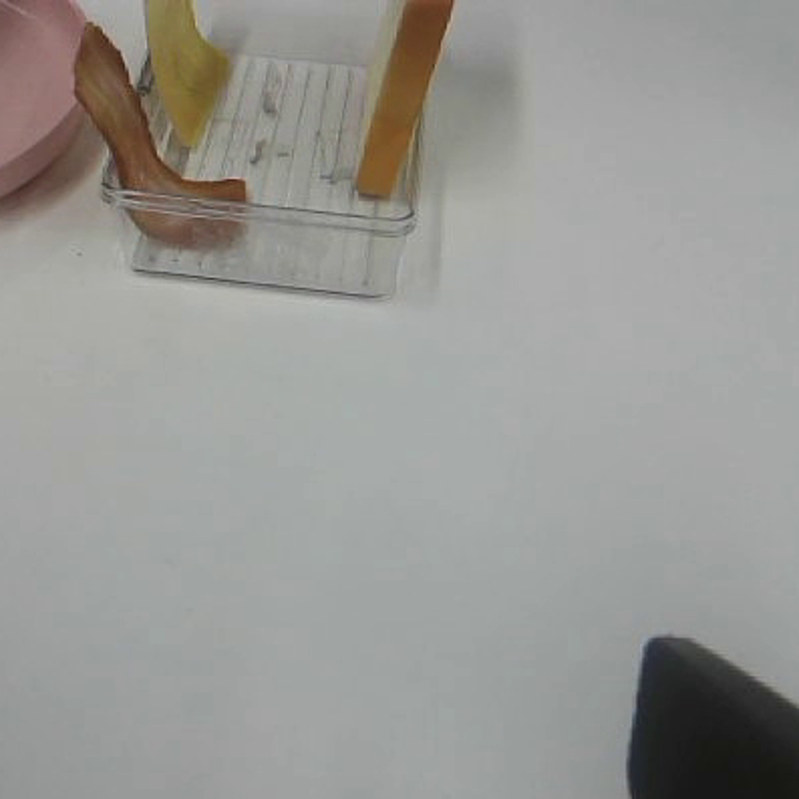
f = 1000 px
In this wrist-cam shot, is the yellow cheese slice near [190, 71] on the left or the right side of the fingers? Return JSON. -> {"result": "left"}
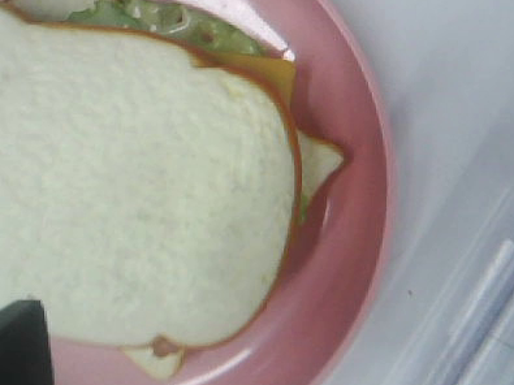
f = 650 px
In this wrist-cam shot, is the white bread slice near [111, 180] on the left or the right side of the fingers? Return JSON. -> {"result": "left"}
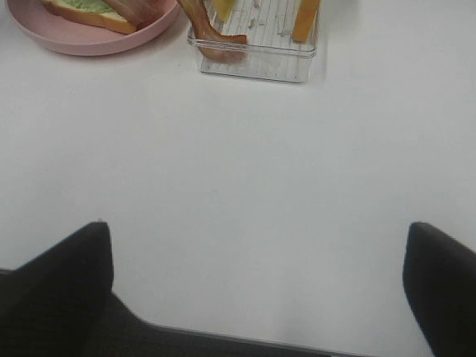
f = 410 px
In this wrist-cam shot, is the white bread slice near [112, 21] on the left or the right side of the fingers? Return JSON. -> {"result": "left"}
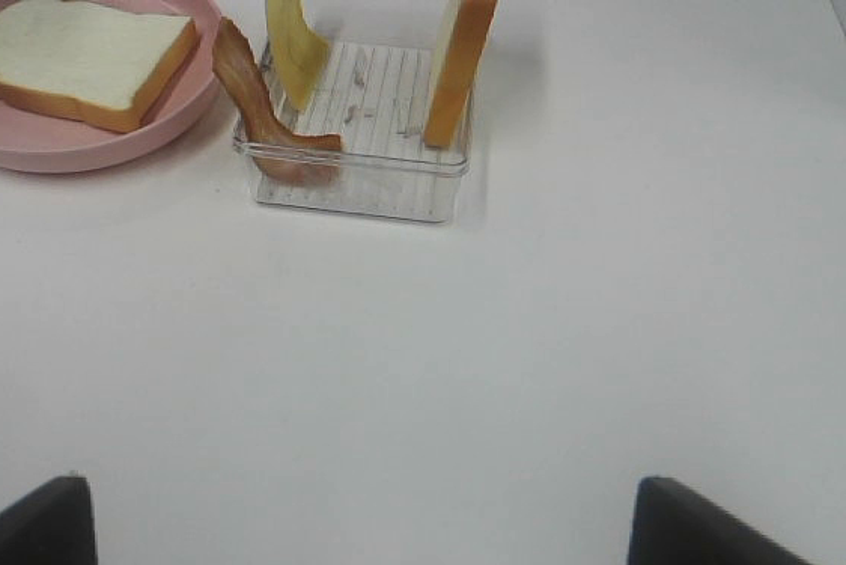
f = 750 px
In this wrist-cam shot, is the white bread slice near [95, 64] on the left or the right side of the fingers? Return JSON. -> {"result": "left"}
